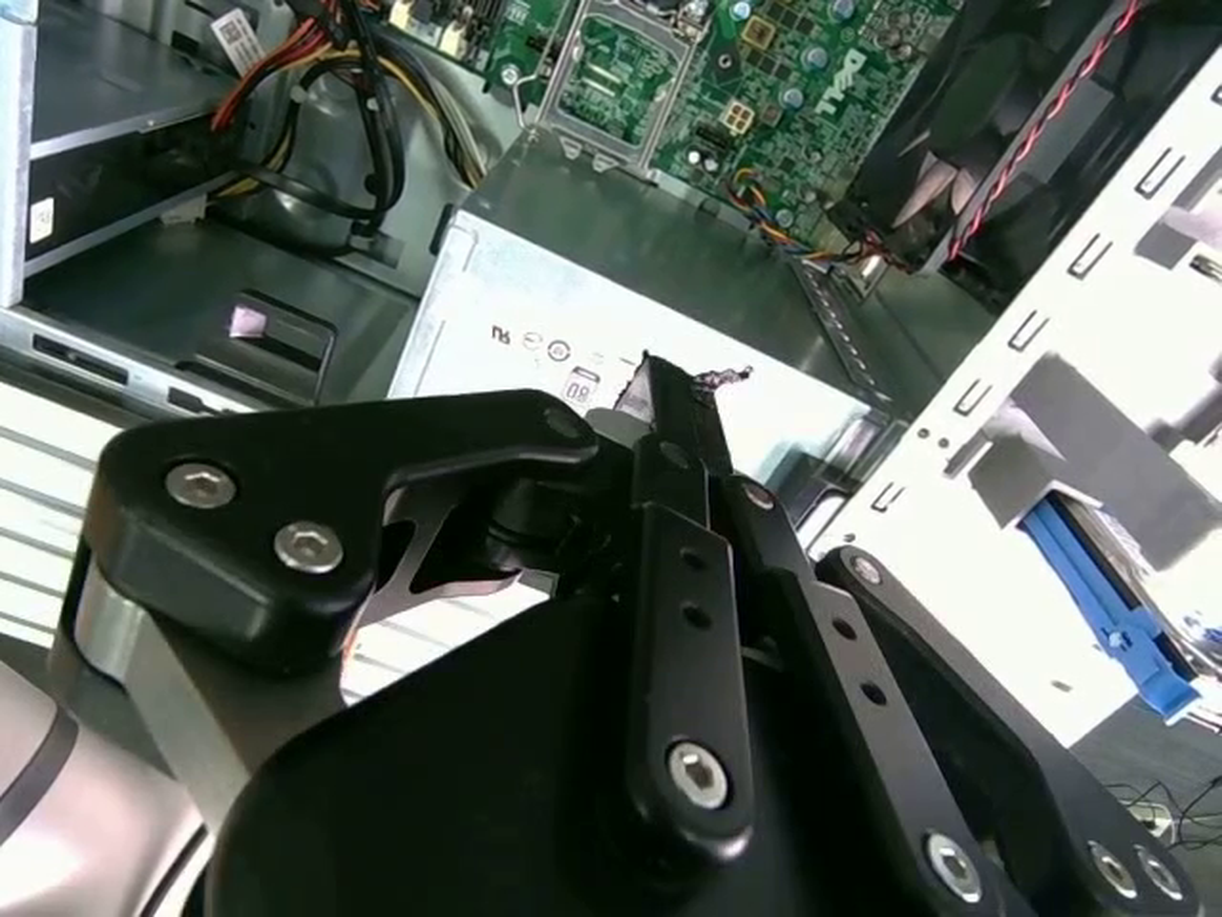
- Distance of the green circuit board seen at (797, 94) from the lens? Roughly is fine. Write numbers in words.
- thirty centimetres
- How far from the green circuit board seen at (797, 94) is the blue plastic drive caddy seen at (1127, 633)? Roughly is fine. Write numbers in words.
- twenty-six centimetres
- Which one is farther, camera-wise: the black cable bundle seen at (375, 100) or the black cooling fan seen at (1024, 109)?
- the black cable bundle
